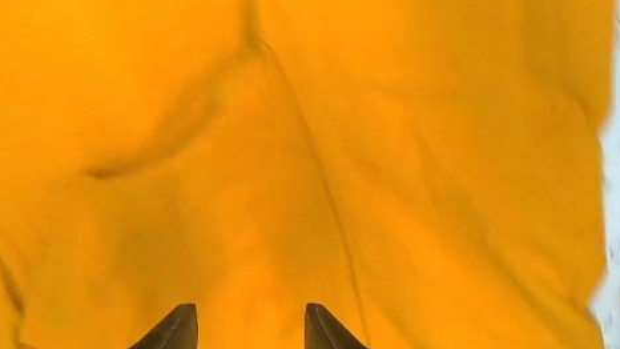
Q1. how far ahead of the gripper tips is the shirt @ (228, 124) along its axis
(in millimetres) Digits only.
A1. 87

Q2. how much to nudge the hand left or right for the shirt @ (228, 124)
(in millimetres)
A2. left 9

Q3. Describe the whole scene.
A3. A wrinkled orange-yellow piece of fabric fills nearly all of the view, with folds running across it. A strip of pale surface shows along the right edge. Two dark gripper fingertips poke in at the bottom.

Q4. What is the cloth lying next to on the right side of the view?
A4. The cloth is next to a pale, whitish surface on the right.

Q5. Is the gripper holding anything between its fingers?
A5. No, the fingers are apart and nothing appears to be gripped between them.

